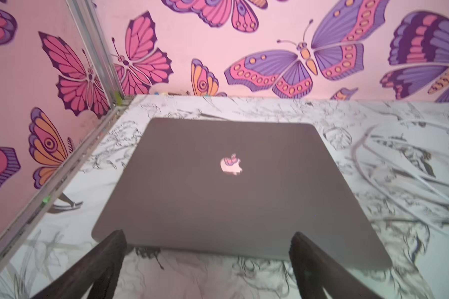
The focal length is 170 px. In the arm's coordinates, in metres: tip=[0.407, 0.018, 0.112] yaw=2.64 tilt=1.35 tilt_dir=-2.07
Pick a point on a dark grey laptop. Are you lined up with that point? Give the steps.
Dark grey laptop: pixel (235, 185)
Going straight down, the gripper lands at: (209, 289)
Error right in the picture ≈ 0.034 m
Error up in the picture ≈ 0.100 m
Picture right, in the arm's axes = (cos(yaw), sin(yaw)) = (cos(2.64), sin(2.64)) = (-0.877, 0.481)
Picture up, in the arm's axes = (-sin(yaw), cos(yaw)) = (-0.481, -0.877)
Move = error right × picture right + error up × picture up = 0.034 × (-0.877, 0.481) + 0.100 × (-0.481, -0.877) = (-0.078, -0.071) m
New position = tip + move = (0.407, 0.018) + (-0.078, -0.071) = (0.329, -0.053) m
Distance to move = √((-0.078)² + (-0.071)²) = 0.105 m
Lined up (within 0.02 m)? 0.105 ≥ 0.02, so no
